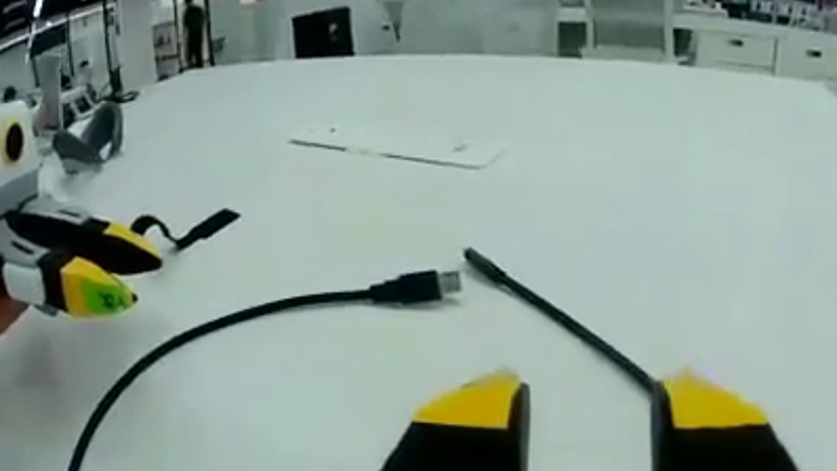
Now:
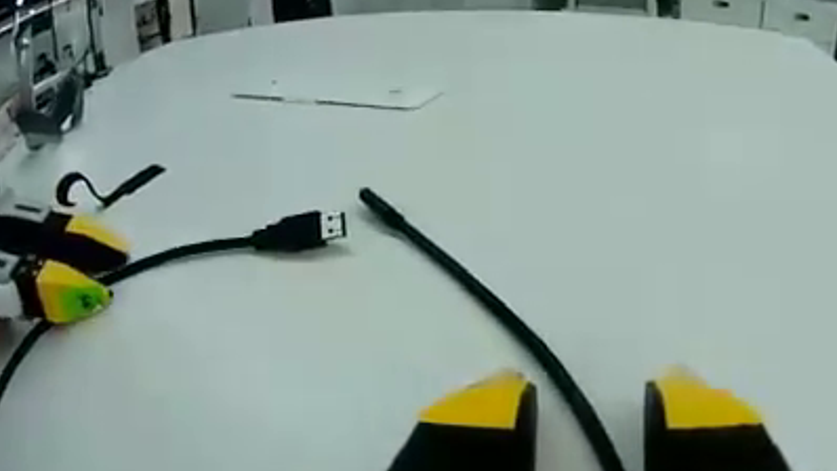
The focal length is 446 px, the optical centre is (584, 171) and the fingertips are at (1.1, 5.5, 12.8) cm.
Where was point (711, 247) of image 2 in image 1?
[750, 293]
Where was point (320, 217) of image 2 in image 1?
[437, 275]
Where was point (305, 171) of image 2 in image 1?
[395, 227]
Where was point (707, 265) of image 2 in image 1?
[748, 308]
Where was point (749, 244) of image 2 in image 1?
[778, 290]
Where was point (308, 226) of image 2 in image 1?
[427, 282]
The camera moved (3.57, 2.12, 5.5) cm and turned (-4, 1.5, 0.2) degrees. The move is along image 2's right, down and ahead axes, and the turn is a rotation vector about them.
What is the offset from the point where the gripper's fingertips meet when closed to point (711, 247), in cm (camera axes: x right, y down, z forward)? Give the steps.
In image 1: (750, 293)
Lens distortion: too large to triangulate
Depth by eye ~ 20.2 cm
Right of the camera ~ 6.0 cm
Down from the camera ~ 3.6 cm
From the fingertips = (right, down, depth) - fingertips = (6.0, 3.6, 20.2) - (1.1, 5.5, 12.8) = (4.9, -1.9, 7.4) cm
Between the fingers? no
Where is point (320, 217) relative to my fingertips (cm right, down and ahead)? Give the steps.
In image 1: (437, 275)
Lens distortion: too large to triangulate
Depth by eye ~ 18.1 cm
Right of the camera ~ -12.3 cm
Down from the camera ~ 2.2 cm
From the fingertips = (right, down, depth) - fingertips = (-12.3, 2.2, 18.1) - (1.1, 5.5, 12.8) = (-13.4, -3.3, 5.3) cm
Between the fingers? no
